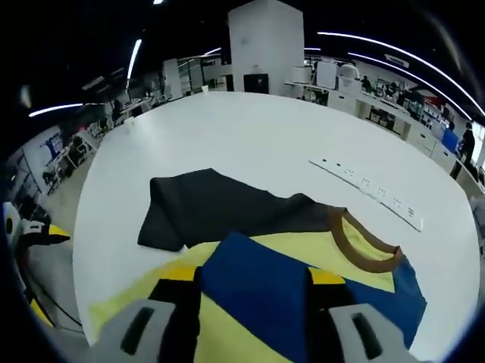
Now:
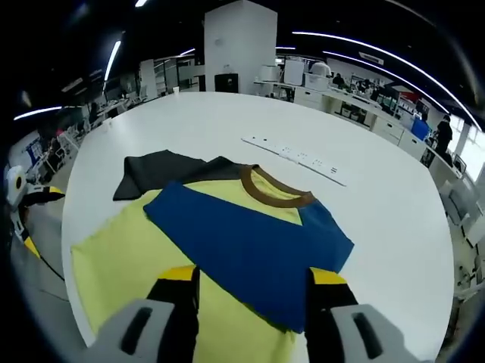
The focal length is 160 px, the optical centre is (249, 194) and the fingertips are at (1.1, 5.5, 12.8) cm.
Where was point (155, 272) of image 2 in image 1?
out of view
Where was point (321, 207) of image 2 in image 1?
[408, 266]
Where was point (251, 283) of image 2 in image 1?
out of view
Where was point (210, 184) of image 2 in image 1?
[292, 238]
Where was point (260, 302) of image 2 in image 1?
out of view
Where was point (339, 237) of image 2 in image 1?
[419, 299]
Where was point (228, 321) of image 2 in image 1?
out of view
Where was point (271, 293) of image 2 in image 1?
out of view
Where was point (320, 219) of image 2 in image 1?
[408, 282]
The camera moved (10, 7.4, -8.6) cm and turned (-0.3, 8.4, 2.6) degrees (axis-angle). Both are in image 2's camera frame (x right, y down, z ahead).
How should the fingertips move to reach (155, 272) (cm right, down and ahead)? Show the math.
Match in image 1: out of view, so can't triangulate
Depth by eye ≈ 16.7 cm
Right of the camera ≈ -12.4 cm
Down from the camera ≈ 10.3 cm
From the fingertips = (right, down, depth) - fingertips = (-12.4, 10.3, 16.7) - (1.1, 5.5, 12.8) = (-13.5, 4.8, 3.9) cm
Is that point where the fingertips would close? no
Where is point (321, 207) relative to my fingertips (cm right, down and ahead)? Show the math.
Match in image 1: (408, 266)
Lens distortion: too large to triangulate
Depth by eye ≈ 24.8 cm
Right of the camera ≈ 12.0 cm
Down from the camera ≈ 2.2 cm
From the fingertips = (right, down, depth) - fingertips = (12.0, 2.2, 24.8) - (1.1, 5.5, 12.8) = (10.9, -3.3, 12.0) cm
Is that point where the fingertips would close? no
